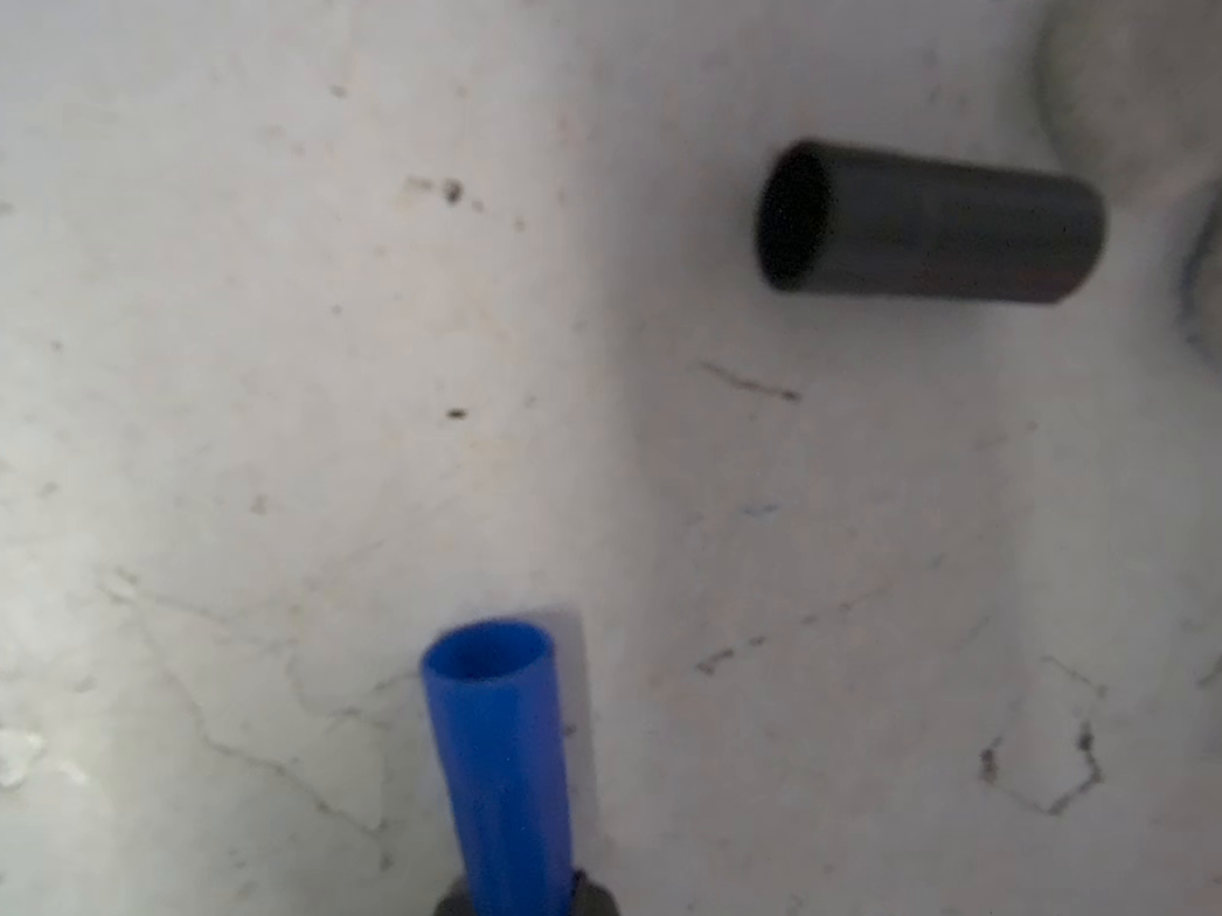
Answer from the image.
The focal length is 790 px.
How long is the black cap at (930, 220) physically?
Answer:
Maybe 37 millimetres.
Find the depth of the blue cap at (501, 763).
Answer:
The blue cap at (501, 763) sits about 78 millimetres away.
